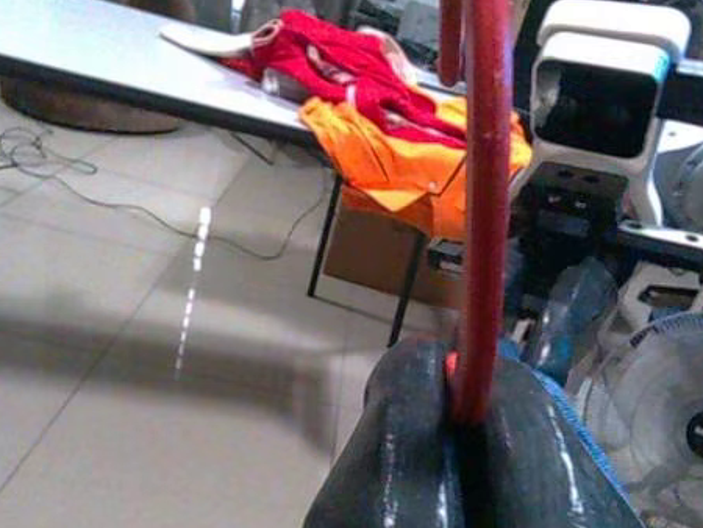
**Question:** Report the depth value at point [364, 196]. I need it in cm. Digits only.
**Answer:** 90.2

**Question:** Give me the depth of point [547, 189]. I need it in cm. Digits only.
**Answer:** 23.7

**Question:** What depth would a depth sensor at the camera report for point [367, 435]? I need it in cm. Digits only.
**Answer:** 6.7

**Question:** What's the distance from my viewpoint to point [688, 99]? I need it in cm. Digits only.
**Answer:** 21.0

